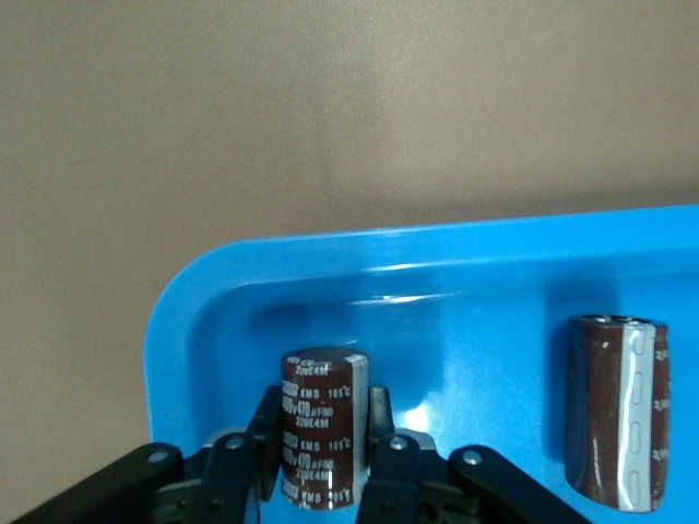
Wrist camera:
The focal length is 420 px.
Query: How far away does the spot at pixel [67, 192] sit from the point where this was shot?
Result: Roughly 15.5 centimetres.
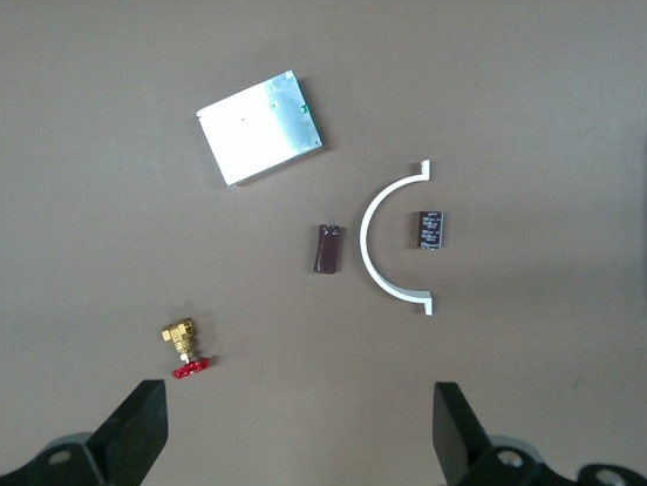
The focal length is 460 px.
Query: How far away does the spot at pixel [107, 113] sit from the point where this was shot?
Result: Roughly 60.7 centimetres.
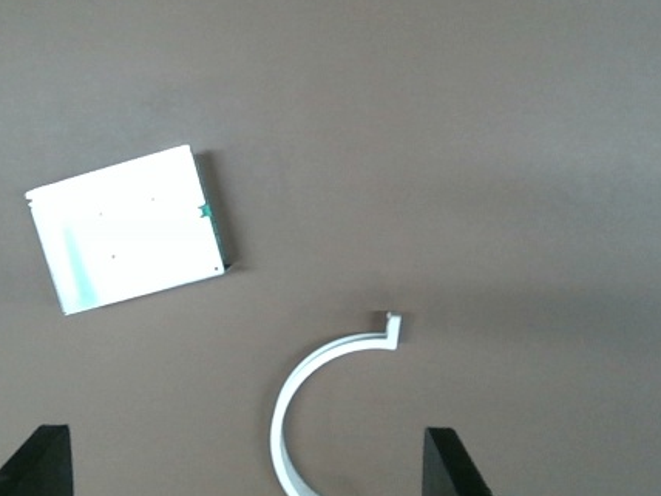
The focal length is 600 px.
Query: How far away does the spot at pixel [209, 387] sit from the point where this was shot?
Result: Roughly 49.1 centimetres.
